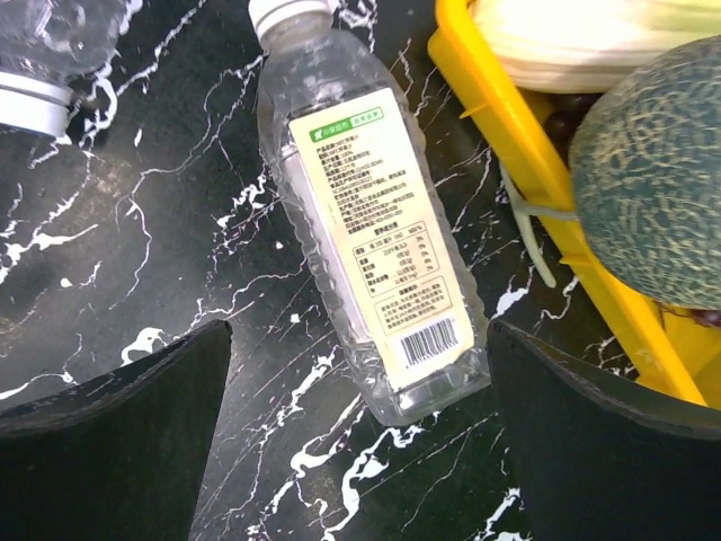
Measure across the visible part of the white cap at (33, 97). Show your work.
Actual size: about 2.3 cm
Edges: (26, 129), (38, 80)
Apparent size = sqrt((38 - 26)^2 + (129 - 80)^2) = 50 px
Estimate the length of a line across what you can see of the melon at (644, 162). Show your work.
Actual size: about 10.0 cm
Edges: (644, 67), (644, 293)
Apparent size = 293 - 67 = 226 px
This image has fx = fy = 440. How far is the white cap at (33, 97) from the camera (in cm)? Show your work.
Distance from the camera = focal length * actual size / apparent size = 440 * 2.3 / 50 = 20.2 cm
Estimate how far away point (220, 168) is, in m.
0.27
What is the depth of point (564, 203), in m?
0.25
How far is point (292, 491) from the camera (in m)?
0.30
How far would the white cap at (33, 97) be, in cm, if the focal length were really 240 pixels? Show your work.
Distance from the camera = focal length * actual size / apparent size = 240 * 2.3 / 50 = 11.0 cm
